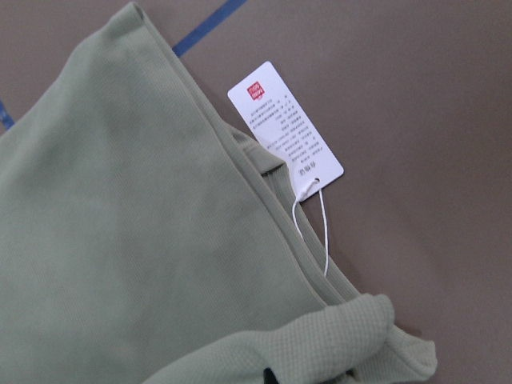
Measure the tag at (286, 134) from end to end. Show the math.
True size ~ 10.0 cm
Edges: (247, 77), (322, 186)
Size in the image = sqrt((322 - 247)**2 + (186 - 77)**2) = 132 px
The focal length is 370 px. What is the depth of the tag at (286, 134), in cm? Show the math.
Depth = focal length * true size / size in the image = 370 * 10.0 / 132 = 28.0 cm
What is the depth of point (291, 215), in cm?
27.1
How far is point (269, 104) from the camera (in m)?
0.28
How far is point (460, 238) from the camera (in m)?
0.25
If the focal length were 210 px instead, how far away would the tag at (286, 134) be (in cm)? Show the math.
Depth = focal length * true size / size in the image = 210 * 10.0 / 132 = 15.9 cm
